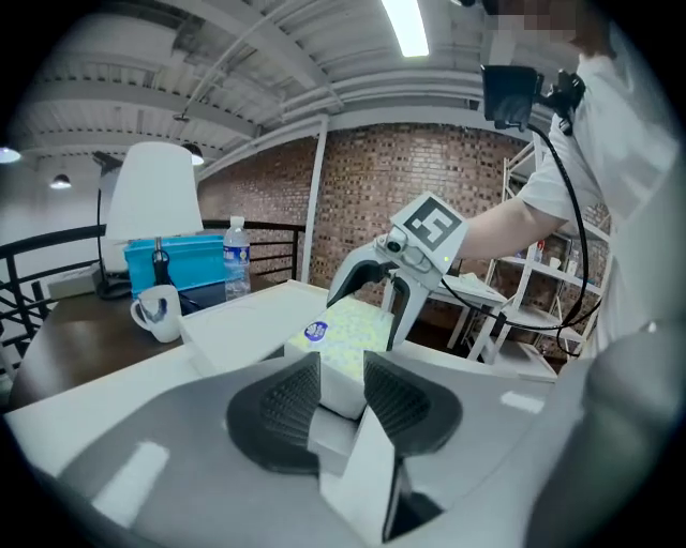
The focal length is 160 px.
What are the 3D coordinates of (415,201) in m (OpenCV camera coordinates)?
(0.089, -0.089, 0.183)

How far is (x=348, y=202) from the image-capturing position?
1.85 meters

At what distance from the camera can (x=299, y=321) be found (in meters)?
0.23

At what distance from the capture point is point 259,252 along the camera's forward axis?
8.575 feet

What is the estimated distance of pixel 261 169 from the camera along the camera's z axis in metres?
2.39

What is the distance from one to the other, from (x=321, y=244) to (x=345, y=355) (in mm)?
2032

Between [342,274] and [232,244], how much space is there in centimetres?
28.1

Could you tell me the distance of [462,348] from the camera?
135.0 centimetres

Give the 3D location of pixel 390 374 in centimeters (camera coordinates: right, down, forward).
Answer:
(2.7, 5.8, 8.1)

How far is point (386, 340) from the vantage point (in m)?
0.17

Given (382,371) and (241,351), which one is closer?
(382,371)

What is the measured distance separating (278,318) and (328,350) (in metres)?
0.12

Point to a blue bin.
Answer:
(172,262)

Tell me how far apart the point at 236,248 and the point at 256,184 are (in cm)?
294.4

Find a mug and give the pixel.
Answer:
(158, 314)

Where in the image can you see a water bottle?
[236, 273]

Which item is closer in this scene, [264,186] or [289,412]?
[289,412]

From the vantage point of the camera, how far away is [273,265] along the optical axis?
2.46m

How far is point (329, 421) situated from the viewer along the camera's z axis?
0.14 m

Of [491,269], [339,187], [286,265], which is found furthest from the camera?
[286,265]
